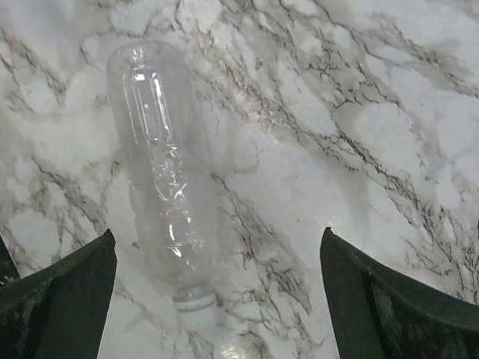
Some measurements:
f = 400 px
Suppose a robot must pull the bottle near (160, 127), not push it, so it ends up further off-centre in the image. Which side of the bottle near (160, 127) should the gripper hold, left or right? -> Left
To put the bottle near (160, 127) dead centre, is aiming the camera a bit more to the right the correct fix? -> No
